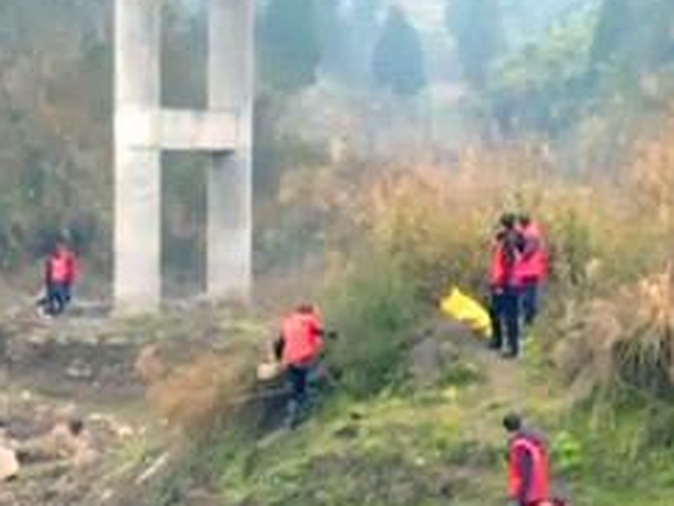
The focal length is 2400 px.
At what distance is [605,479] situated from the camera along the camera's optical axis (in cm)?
1557

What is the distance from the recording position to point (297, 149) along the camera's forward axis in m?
56.7

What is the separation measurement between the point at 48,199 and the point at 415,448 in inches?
1397

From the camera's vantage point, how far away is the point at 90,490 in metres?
21.3

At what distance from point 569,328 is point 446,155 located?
5882 mm

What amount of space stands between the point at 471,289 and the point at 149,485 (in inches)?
118

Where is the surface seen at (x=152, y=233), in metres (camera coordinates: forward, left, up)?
(38.23, 2.94, 0.31)

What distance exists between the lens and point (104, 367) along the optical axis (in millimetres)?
34682

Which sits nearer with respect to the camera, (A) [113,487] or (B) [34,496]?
(A) [113,487]

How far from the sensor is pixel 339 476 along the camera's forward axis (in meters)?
16.7

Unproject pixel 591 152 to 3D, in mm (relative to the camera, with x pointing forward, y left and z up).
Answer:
(22188, -2312, 921)

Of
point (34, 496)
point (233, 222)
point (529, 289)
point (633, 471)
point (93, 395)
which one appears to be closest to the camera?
point (633, 471)

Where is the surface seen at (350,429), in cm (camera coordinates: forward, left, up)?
(1740, -10, -127)

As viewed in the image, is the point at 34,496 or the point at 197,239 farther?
the point at 197,239

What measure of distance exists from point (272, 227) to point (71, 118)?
5498mm

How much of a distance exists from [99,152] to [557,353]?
36676 mm

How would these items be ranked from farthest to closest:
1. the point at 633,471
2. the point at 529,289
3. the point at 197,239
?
the point at 197,239, the point at 529,289, the point at 633,471

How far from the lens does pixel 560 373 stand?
17208 mm

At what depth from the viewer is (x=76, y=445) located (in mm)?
28674

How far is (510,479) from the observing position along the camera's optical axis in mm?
14500

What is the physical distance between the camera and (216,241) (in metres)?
40.9

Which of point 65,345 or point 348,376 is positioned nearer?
point 348,376

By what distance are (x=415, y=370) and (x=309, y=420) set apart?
0.93 m
